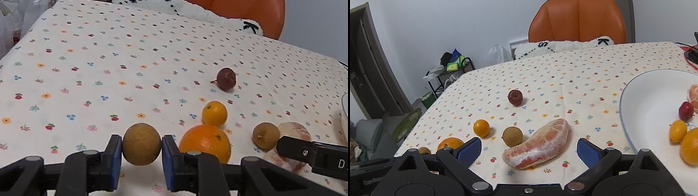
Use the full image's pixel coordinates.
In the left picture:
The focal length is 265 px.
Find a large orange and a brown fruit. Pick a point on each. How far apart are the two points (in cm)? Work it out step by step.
Large orange: at (205, 144), depth ≈ 17.8 cm
Brown fruit: at (141, 144), depth ≈ 14.5 cm
Gap across the image ≈ 4.5 cm
Depth gap = 17.8 - 14.5 = 3.3 cm
Total distance = sqrt(gap across the image^2 + depth gap^2) = sqrt(4.5^2 + 3.3^2) = 5.6 cm
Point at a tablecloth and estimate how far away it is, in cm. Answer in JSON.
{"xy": [110, 69], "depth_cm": 28.6}
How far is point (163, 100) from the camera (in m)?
0.262
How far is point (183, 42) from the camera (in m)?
0.393
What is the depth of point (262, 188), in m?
0.073
